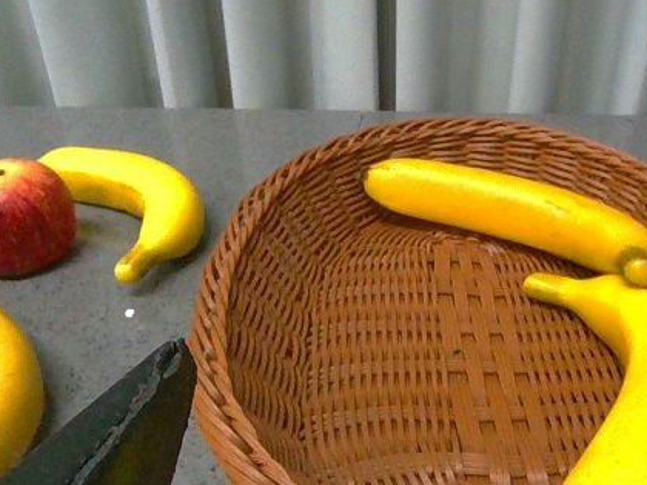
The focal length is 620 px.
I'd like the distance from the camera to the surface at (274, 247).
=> 33.8 centimetres or so.
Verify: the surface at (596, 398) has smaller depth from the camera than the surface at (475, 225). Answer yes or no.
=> Yes
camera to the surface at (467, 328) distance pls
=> Roughly 32.2 centimetres from the viewpoint.
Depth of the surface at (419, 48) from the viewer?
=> Estimated at 59.7 centimetres.
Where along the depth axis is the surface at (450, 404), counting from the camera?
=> 28.0 centimetres.
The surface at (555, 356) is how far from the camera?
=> The surface at (555, 356) sits about 30.1 centimetres away.
